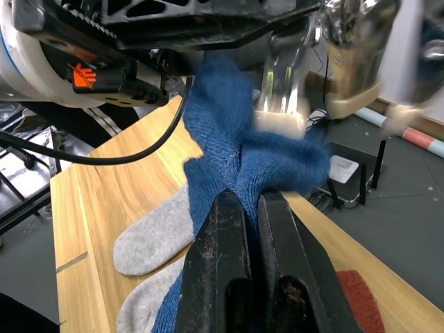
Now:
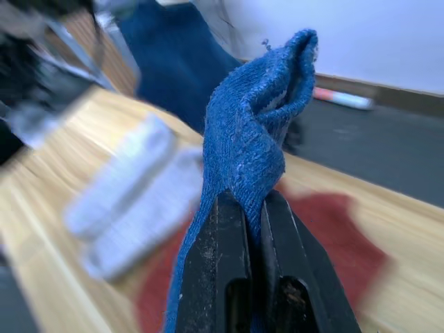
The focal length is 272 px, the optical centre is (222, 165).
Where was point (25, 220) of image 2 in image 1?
[80, 224]
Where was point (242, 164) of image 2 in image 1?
moved
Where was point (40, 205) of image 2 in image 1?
[97, 212]
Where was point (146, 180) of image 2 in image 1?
hidden
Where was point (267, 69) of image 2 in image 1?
moved
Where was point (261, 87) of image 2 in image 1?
moved
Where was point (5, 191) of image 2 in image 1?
[72, 183]
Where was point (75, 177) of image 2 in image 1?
[135, 193]
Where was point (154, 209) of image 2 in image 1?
hidden
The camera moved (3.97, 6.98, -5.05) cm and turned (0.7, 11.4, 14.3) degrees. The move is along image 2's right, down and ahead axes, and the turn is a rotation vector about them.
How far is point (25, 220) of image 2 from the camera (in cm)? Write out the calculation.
In image 1: (80, 224)
Lens distortion: small
Corrected for the turn = (80, 224) rotated by (-0.7, -11.4, -14.3) degrees = (25, 281)
Shift in y = 281 - 220 = 61 px
Pixels from centre = 281 - 165 = 116 px
Depth = (focal length × move down - pixels from centre × move ahead) / shift = (272 × 6.98 - 116 × (-5.05)) / 61 = (1898.56 - (-585.8)) / 61 = 2484.36 / 61 = 40.7 cm
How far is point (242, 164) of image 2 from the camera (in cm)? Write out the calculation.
In image 1: it moved, so can't triangulate
Depth by eye ≈ 8.5 cm
